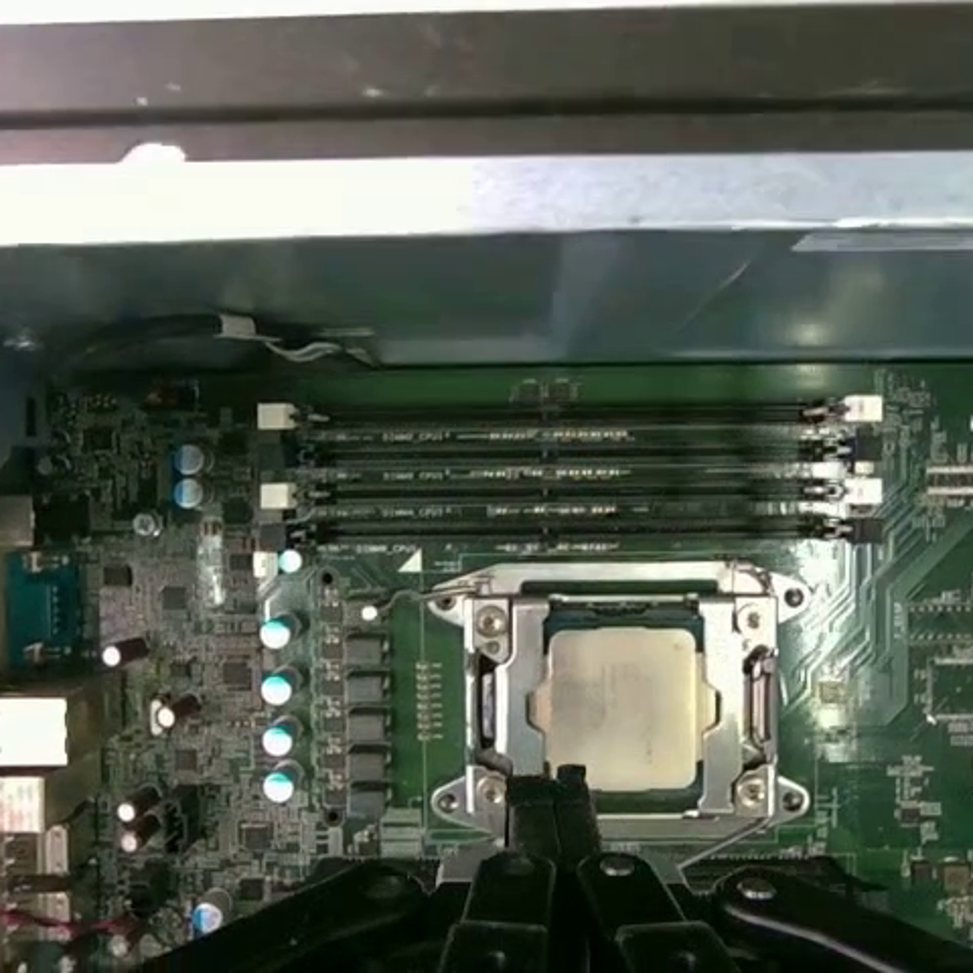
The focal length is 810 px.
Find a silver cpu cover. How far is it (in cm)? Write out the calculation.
Pixel: (651, 690)
Edge pixels: (467, 709), (777, 709)
Apparent size = 777 - 467 = 310 px
Real size: about 8.2 cm
Distance = focal length * real size / apparent size = 810 * 8.2 / 310 = 21.4 cm
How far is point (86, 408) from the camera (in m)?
0.219
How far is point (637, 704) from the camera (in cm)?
21.0
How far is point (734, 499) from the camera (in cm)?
21.5
